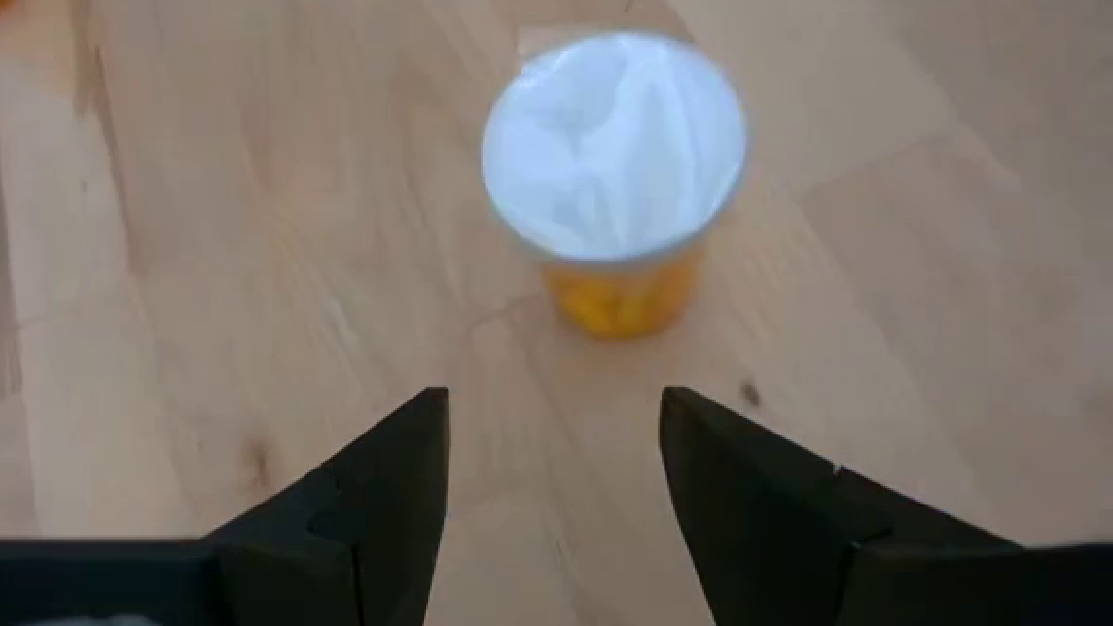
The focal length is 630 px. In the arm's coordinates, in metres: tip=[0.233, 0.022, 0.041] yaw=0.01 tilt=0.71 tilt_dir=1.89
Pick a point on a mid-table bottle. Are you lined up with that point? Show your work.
Mid-table bottle: pixel (617, 164)
Spot straight below the gripper: (585, 438)
Error right in the picture ≈ 0.013 m
Error up in the picture ≈ 0.040 m
Picture right, in the arm's axes = (cos(yaw), sin(yaw)) = (cos(0.01), sin(0.01)) = (1.000, 0.010)
Picture up, in the arm's axes = (-sin(yaw), cos(yaw)) = (-0.010, 1.000)
Move = error right × picture right + error up × picture up = 0.013 × (1.000, 0.010) + 0.040 × (-0.010, 1.000) = (0.013, 0.040) m
New position = tip + move = (0.233, 0.022) + (0.013, 0.040) = (0.246, 0.062) m
Distance to move = √(0.013² + 0.040²) = 0.042 m
Lined up (within 0.02 m)? 0.042 ≥ 0.02, so no
